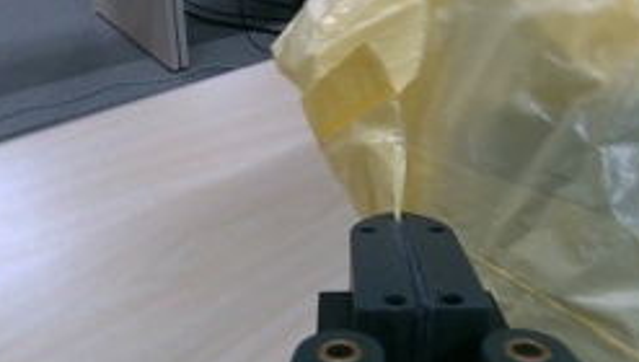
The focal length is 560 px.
the camera and the surface at (76,239) more than 50 centimetres apart? Answer: no
Find the distance between the surface at (1,151) and the camera. Round it. Say it as you would aloud. Answer: thirty-eight centimetres
What depth would a depth sensor at the camera report for the surface at (389,228)? Round it. Say it as you would aloud. Answer: eleven centimetres
